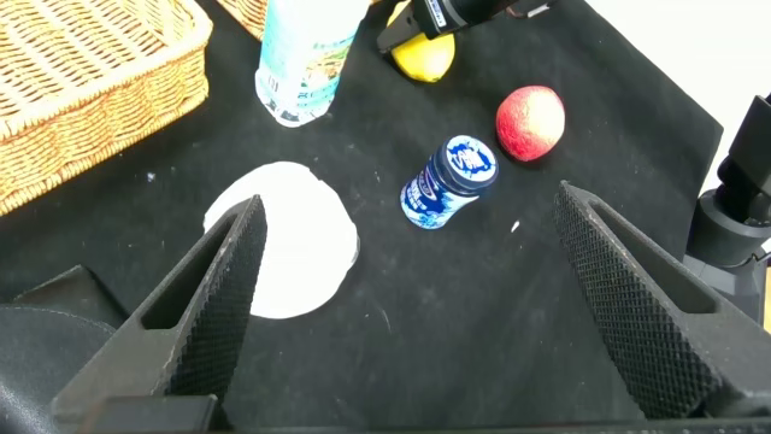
The small blue-capped bottle at (459, 174) less wide than 3.8 in? (yes/no) Yes
Report the depth value at the small blue-capped bottle at (459, 174). In inches, please. 10.9
how long the small blue-capped bottle at (459, 174) is, in inches? 3.4
